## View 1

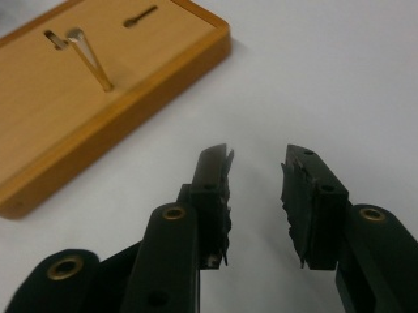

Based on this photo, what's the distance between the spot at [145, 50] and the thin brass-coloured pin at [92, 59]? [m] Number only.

0.039

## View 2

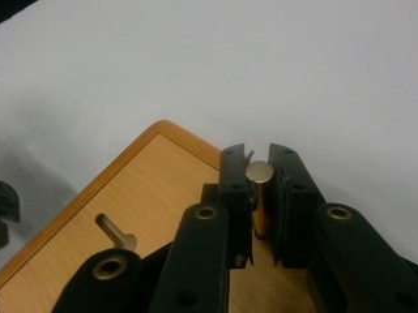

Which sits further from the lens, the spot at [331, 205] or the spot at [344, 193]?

spot at [344, 193]

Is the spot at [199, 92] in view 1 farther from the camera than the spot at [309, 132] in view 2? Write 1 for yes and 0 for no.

1

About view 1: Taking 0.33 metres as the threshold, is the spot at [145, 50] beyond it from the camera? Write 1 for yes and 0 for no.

0

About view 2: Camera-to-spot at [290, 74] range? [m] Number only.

0.185

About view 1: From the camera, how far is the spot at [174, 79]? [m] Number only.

0.173

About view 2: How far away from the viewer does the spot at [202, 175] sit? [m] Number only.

0.132

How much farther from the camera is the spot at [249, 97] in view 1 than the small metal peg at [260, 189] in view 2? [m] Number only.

0.095

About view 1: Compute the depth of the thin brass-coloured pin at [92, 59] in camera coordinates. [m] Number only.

0.153

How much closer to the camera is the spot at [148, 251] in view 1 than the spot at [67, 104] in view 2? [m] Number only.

0.173

